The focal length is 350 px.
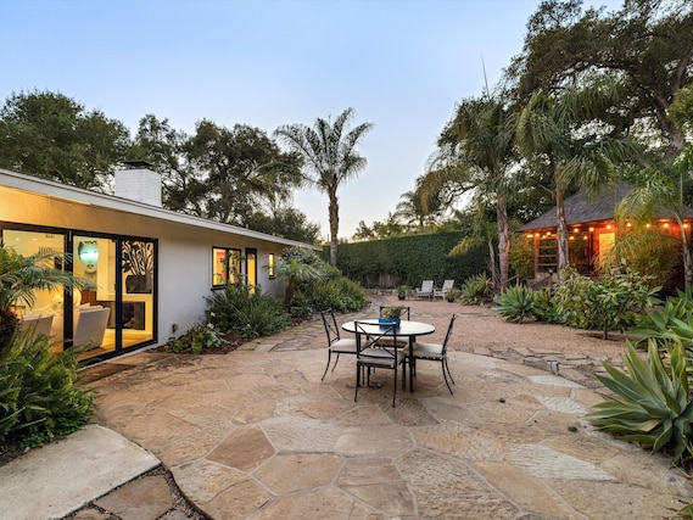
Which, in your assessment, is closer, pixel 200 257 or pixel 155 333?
pixel 155 333

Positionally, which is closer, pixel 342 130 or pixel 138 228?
pixel 138 228

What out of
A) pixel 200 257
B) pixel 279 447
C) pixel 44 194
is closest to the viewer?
pixel 279 447

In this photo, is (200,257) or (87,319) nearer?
(87,319)

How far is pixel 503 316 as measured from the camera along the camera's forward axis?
9.59 metres

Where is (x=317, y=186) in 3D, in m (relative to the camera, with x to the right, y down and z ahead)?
(-1.28, -3.14, 15.14)

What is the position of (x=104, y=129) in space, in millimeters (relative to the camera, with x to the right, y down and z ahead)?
(-12071, -6484, 17057)

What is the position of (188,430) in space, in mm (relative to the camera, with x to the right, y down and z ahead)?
(-1460, 1565, 3191)

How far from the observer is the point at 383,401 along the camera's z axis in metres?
3.99

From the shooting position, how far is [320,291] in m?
11.3

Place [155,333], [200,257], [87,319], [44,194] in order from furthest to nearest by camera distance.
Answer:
[200,257]
[155,333]
[87,319]
[44,194]

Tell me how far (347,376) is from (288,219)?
18705 mm

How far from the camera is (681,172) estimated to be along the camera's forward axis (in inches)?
275

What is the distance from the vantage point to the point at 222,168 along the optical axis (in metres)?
21.4

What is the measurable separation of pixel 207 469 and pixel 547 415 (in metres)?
3.21

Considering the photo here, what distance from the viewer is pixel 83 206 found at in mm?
5142

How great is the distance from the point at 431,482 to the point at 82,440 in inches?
113

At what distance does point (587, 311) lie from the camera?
7.24 metres

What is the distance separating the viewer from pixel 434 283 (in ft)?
54.3

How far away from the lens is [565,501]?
2.29 meters

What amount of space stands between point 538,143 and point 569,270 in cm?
343

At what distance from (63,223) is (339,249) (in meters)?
15.2

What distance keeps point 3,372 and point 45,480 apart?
1148 millimetres
